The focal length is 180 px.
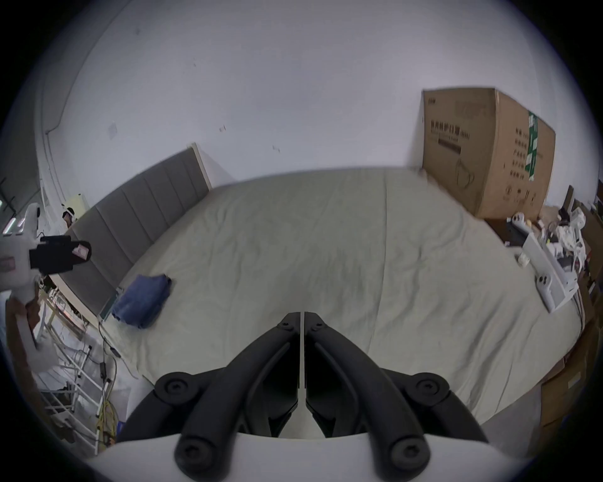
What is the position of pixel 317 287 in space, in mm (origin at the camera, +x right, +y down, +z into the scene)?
(36, 102, 382)

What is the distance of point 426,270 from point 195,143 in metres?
1.464

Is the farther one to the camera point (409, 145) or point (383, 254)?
point (409, 145)

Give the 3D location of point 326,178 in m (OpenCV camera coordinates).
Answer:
(0.128, -0.326, 0.883)

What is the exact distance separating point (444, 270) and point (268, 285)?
431 mm

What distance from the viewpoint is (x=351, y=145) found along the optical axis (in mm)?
929

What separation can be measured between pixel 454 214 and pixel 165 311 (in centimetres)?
98.3

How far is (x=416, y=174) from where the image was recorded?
0.806m

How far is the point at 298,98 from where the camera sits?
79.4 centimetres

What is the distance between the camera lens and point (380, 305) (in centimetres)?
31.7

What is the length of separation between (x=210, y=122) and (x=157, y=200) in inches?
24.45

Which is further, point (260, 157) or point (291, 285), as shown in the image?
point (260, 157)

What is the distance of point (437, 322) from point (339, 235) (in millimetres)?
342

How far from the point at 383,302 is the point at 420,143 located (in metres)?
1.041

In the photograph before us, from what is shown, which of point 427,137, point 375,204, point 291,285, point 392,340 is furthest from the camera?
point 427,137

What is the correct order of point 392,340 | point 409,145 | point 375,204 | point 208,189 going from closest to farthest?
point 392,340 < point 375,204 < point 409,145 < point 208,189

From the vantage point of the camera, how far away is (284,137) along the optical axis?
0.955 m

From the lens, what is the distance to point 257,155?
104.8cm

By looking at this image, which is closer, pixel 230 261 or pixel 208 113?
pixel 230 261

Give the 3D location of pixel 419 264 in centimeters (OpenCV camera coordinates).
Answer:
(28.9, 5.5, 37.3)

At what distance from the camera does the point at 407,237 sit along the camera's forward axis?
45.2 centimetres

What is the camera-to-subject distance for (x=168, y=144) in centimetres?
101.6

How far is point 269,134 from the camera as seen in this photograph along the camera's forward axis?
95.4 centimetres
